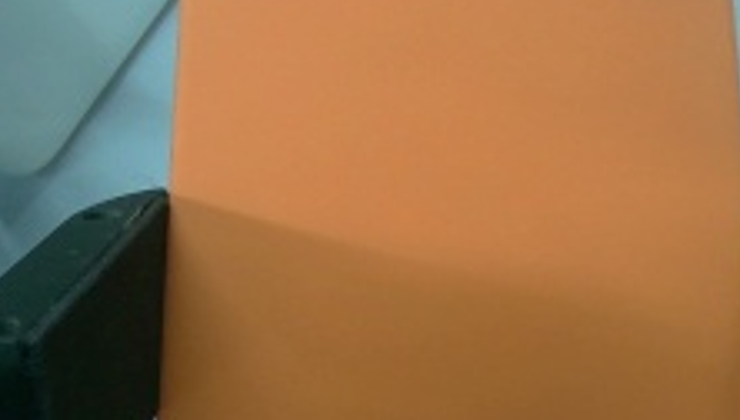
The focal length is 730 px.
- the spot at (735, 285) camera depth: 3.4 inches
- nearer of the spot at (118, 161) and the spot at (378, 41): the spot at (378, 41)
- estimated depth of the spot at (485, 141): 3.5 inches
